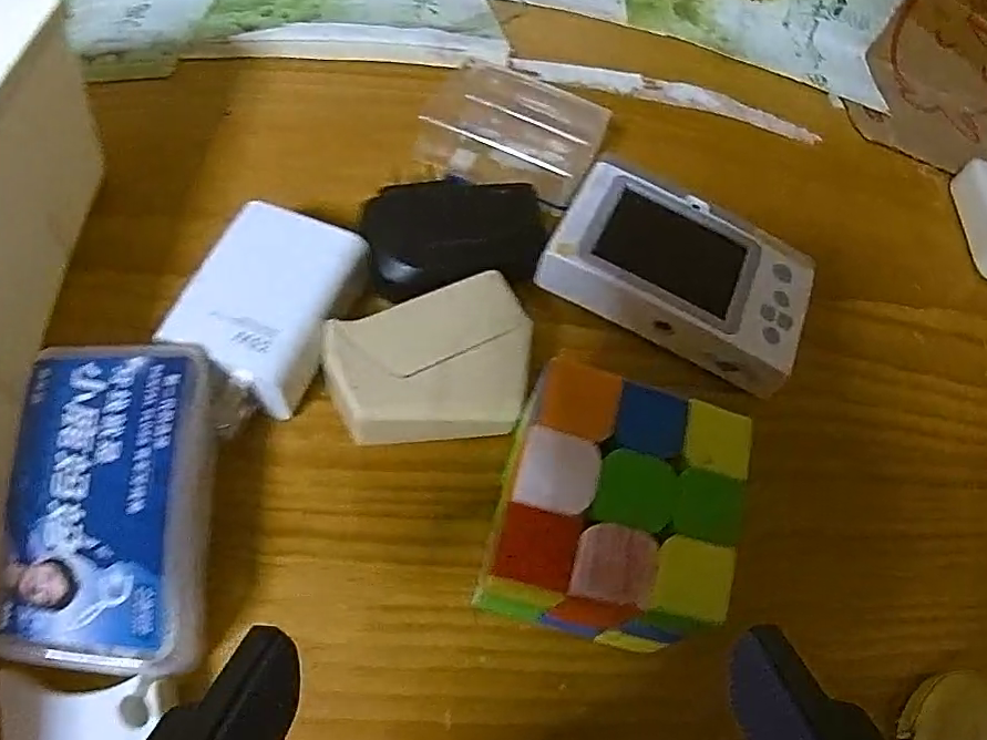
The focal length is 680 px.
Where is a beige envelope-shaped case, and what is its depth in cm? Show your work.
Position in the image: (430, 370)
Edges: (335, 405), (530, 343)
Apparent span = sqrt((530 - 335)^2 + (405 - 343)^2) = 205 px
Actual span: about 5.8 cm
Distance = focal length * actual span / apparent span = 680 * 5.8 / 205 = 19.2 cm
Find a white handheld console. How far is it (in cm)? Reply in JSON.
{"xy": [679, 270], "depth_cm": 21.2}
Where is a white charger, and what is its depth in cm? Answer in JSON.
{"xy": [269, 304], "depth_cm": 18.5}
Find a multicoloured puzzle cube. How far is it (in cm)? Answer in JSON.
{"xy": [624, 509], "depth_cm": 14.9}
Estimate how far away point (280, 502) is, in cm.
19.3
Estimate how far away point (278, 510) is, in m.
0.19
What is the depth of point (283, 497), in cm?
19.3
